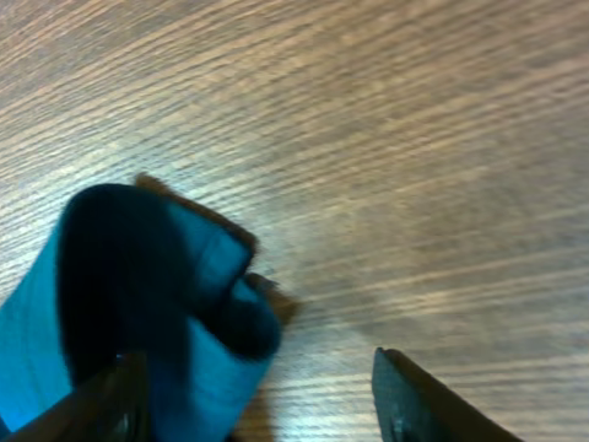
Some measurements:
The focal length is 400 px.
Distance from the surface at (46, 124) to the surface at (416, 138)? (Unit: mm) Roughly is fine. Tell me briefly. Best guess: 140 mm.
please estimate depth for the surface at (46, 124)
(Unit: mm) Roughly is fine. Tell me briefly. Somewhere near 152 mm.
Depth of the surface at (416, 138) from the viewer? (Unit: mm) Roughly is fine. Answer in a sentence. I'd estimate 112 mm.
